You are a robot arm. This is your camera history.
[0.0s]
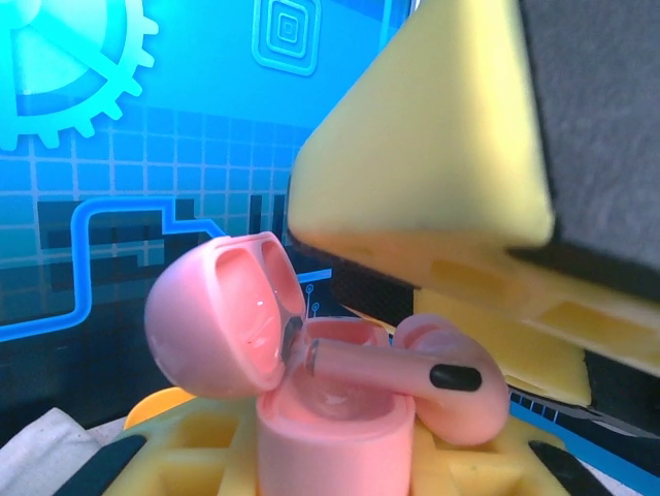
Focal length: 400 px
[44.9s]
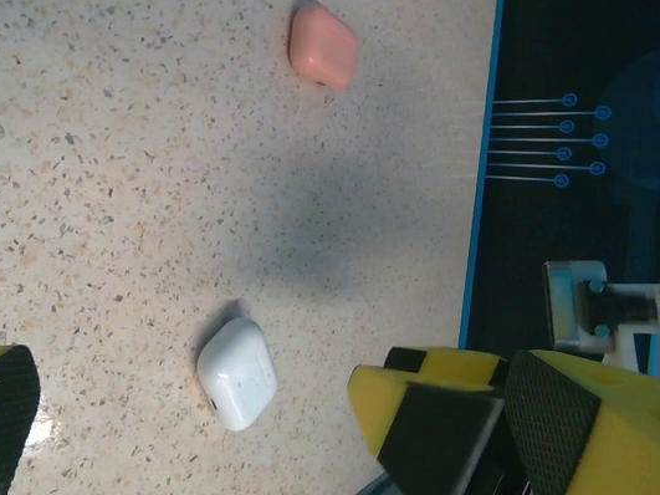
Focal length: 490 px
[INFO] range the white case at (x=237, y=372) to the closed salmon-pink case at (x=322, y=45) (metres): 0.195
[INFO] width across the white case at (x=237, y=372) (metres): 0.042
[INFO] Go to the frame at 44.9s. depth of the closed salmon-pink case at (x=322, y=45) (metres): 0.294
